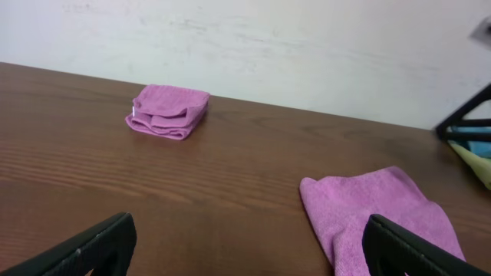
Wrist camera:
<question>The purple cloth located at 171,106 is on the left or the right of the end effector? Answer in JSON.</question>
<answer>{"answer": "left"}</answer>
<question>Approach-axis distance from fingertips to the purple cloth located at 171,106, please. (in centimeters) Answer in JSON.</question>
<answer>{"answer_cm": 35.9}</answer>
